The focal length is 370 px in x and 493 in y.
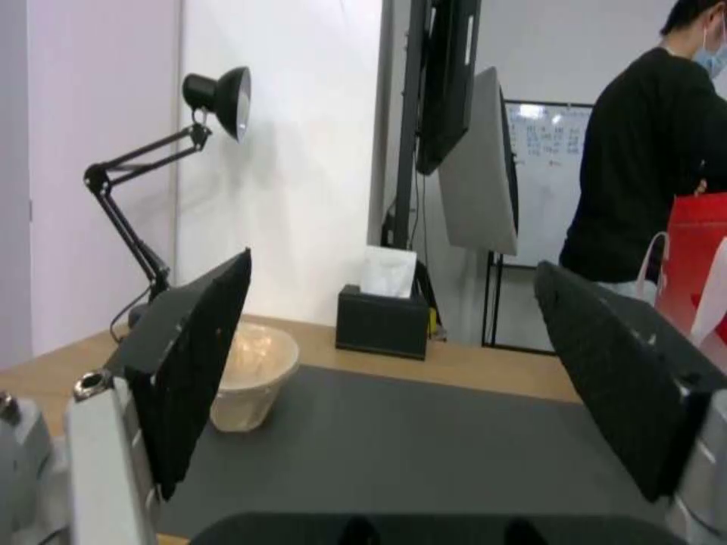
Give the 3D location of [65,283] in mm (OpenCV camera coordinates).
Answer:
(-822, 21, 1007)

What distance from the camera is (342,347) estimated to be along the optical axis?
0.80 meters

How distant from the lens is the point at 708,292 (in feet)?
1.31

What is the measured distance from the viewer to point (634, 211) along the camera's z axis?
48.10 inches

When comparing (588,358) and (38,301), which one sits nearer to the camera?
(588,358)

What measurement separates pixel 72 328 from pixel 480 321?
2.71 m

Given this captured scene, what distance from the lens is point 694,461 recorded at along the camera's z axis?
7.5 centimetres

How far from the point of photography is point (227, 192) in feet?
3.22

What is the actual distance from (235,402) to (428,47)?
909 millimetres

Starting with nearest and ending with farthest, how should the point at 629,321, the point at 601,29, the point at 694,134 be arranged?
the point at 629,321 → the point at 694,134 → the point at 601,29

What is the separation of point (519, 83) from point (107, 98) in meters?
2.63

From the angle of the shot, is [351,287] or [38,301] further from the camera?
[38,301]

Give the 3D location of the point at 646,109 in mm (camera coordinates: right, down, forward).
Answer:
(923, -400, 1180)

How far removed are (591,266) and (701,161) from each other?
0.37 meters

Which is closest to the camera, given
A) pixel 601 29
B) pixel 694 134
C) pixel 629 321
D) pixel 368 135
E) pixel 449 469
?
pixel 629 321

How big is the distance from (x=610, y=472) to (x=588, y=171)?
3.667 ft

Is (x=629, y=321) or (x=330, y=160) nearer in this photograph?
(x=629, y=321)

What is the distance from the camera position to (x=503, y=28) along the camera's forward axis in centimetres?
270.0

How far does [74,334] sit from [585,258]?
1647 mm

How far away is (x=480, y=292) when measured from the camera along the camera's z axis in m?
3.03

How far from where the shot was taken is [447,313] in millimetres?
3078

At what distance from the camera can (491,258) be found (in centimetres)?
278.6

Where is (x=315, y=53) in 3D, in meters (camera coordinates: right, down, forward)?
(-0.120, -0.423, 0.936)
